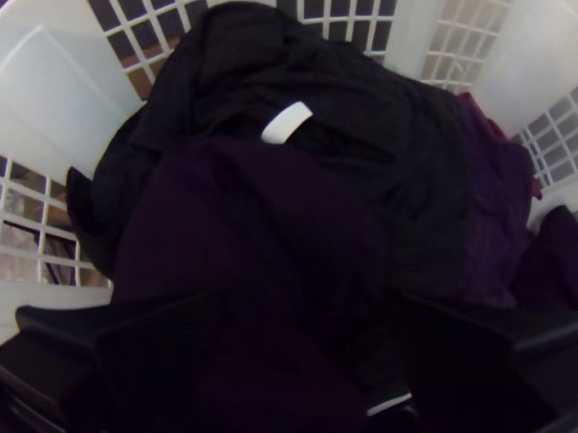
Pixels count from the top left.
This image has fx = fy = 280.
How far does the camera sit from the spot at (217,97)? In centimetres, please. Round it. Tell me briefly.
Looking through the camera, the spot at (217,97) is about 18 cm away.
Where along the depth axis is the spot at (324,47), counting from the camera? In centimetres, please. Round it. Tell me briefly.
The spot at (324,47) has a depth from the camera of 16 cm.
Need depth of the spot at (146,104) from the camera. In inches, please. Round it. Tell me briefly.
The range from the camera to the spot at (146,104) is 7 in.
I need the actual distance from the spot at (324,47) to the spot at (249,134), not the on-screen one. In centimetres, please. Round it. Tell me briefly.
A string stretched from the spot at (324,47) to the spot at (249,134) would measure 8 cm.
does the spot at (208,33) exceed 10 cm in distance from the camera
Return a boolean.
True
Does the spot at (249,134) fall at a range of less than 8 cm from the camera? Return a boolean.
False
